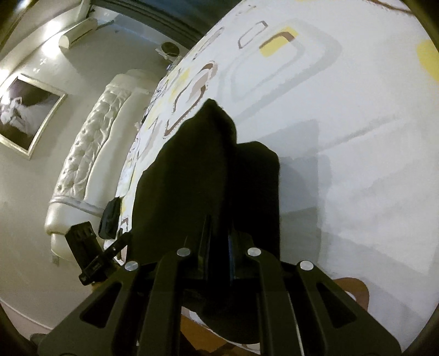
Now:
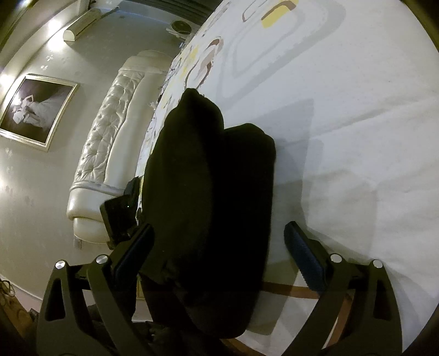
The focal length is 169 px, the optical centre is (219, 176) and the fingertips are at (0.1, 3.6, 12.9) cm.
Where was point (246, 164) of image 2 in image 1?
[253, 178]
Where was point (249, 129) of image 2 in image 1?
[257, 146]
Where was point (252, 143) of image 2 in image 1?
[261, 159]
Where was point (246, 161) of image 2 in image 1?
[253, 175]
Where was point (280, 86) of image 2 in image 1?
[282, 110]
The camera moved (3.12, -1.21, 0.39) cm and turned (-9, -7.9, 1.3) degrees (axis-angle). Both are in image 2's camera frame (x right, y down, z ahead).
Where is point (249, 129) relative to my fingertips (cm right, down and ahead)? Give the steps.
Match in image 1: (257, 146)
Lens distortion: small
With the camera's turn undone = (257, 146) rotated by (9, 7.9, -1.3) degrees = (284, 114)
Parallax in x = 284 - 249 = 35 px
Pixels from centre = 284 - 219 = 65 px
Depth = (focal length * move right - pixels from centre * move ahead) / parallax = (169 * 3.12 - 65 * 0.39) / 35 = (527.28 - 25.35) / 35 = 501.93 / 35 = 14.3 cm
Right of the camera: about 2.6 cm
Down from the camera: about -4.2 cm
From the fingertips = (right, down, depth) - fingertips = (2.6, -4.2, 14.3) - (0.1, 3.6, 12.9) = (2.5, -7.8, 1.4) cm
Would closing now pinch that exact spot? no
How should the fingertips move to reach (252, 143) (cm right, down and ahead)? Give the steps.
Match in image 1: (261, 159)
Lens distortion: small
With the camera's turn undone = (261, 159) rotated by (9, 7.9, -1.3) degrees = (288, 129)
Parallax in x = 288 - 252 = 36 px
Pixels from centre = 288 - 219 = 69 px
Depth = (focal length * move right - pixels from centre * move ahead) / parallax = (169 * 3.12 - 69 * 0.39) / 36 = (527.28 - 26.91) / 36 = 500.37 / 36 = 13.9 cm
Right of the camera = (x - centre x) * depth / focal length = (252 - 219) * 13.9 / 169 = 2.7 cm
Down from the camera = (y - centre y) * depth / focal length = (143 - 176) * 13.9 / 169 = -2.7 cm
From the fingertips = (right, down, depth) - fingertips = (2.7, -2.7, 13.9) - (0.1, 3.6, 12.9) = (2.6, -6.3, 1.0) cm
Would closing now pinch that exact spot? no
